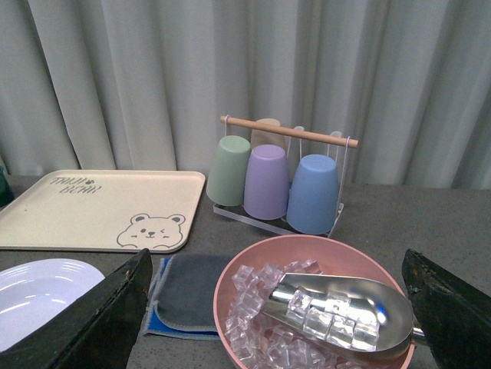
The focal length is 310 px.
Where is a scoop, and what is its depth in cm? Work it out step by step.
Pixel: (374, 299)
Endpoints: (332, 350), (367, 279)
Span in the image = √((367 − 332)² + (350 − 279)²) = 79 px
Real span ≈ 8.3 cm
Depth = focal length × real span / span in the image = 310 × 8.3 / 79 = 32.6 cm
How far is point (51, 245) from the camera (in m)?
0.528
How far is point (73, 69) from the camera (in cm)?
59.6
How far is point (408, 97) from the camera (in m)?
0.617
